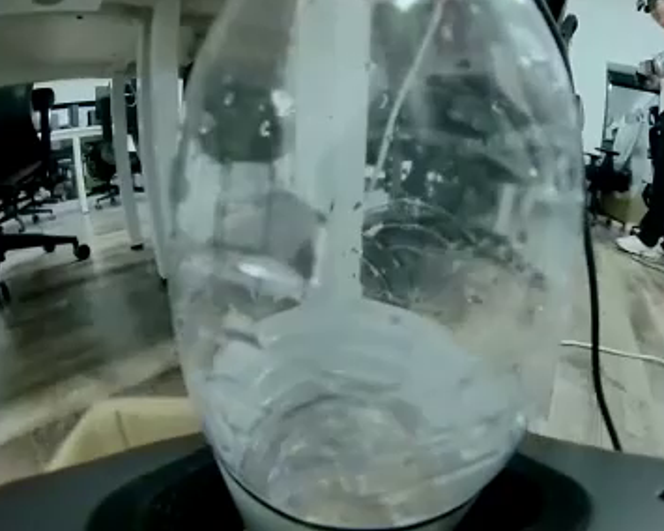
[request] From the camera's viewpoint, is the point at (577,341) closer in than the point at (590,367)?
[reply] No
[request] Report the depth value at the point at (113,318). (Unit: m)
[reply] 0.54 meters
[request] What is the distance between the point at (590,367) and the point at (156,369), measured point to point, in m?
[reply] 0.77 meters
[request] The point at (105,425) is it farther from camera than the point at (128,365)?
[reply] No
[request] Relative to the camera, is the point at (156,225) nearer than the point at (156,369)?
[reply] No
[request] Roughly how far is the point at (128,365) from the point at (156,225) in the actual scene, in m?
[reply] 0.44 meters
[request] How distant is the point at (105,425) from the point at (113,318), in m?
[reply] 0.52 meters
